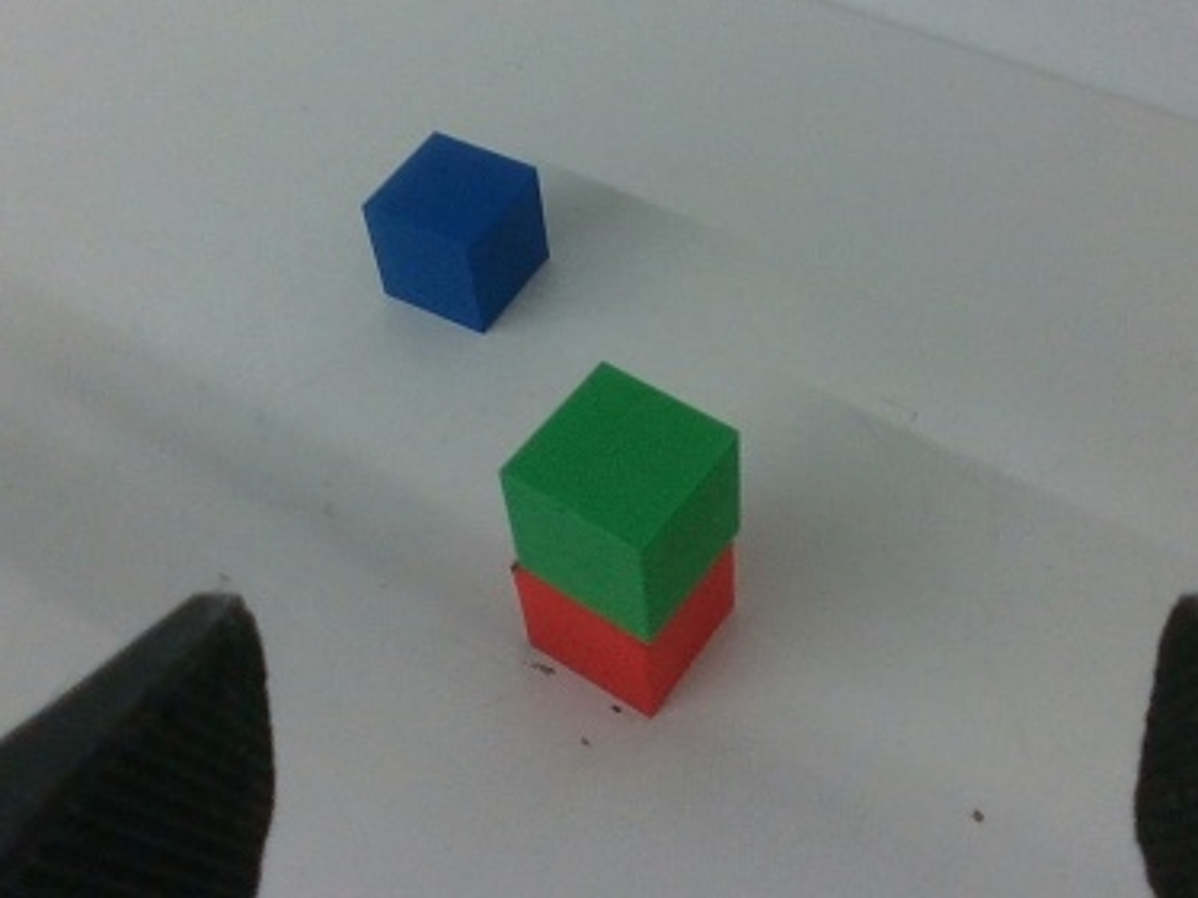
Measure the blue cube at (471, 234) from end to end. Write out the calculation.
True span ≈ 7.3 cm
Edges: (372, 195), (541, 263)
Apparent span = √((541 - 372)² + (263 - 195)²) = 182 px
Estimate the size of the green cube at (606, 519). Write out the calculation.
True span ≈ 6.7 cm
Edges: (560, 590), (684, 404)
Apparent span = √((684 - 560)² + (590 - 404)²) = 224 px
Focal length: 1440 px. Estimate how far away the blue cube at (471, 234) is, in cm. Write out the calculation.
Depth = focal length · true span / apparent span = 1440 · 7.3 / 182 = 57.8 cm
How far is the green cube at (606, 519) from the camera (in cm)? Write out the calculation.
Depth = focal length · true span / apparent span = 1440 · 6.7 / 224 = 43.1 cm
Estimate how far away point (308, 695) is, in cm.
47.8
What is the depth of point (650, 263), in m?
0.59
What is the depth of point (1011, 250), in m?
0.59
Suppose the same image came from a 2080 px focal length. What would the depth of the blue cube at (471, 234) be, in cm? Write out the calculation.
Depth = focal length · true span / apparent span = 2080 · 7.3 / 182 = 83.4 cm
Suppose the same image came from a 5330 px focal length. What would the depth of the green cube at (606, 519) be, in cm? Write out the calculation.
Depth = focal length · true span / apparent span = 5330 · 6.7 / 224 = 159.4 cm
